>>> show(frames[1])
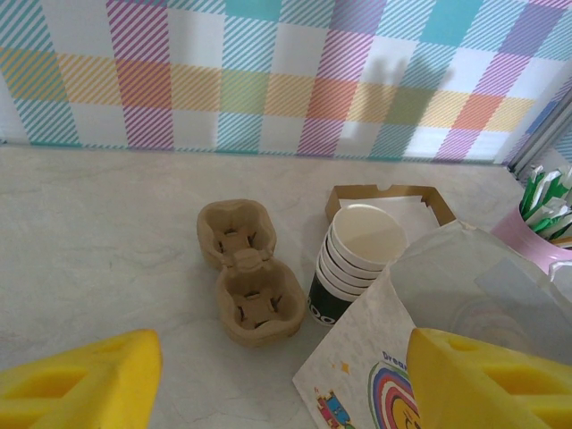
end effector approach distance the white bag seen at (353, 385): 13.9 centimeters
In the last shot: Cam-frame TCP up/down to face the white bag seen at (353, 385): down
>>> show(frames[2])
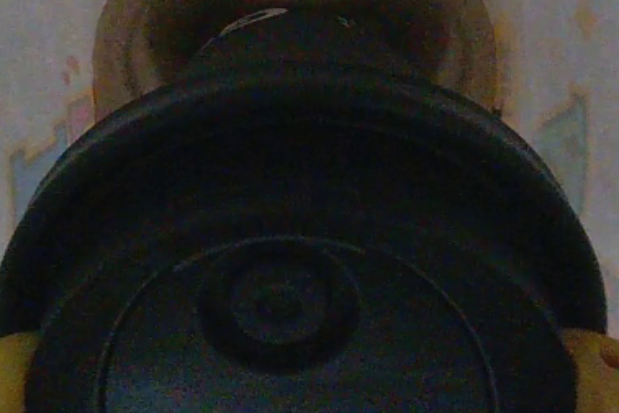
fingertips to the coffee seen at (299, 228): 3.4 centimeters
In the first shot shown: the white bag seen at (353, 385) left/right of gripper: right
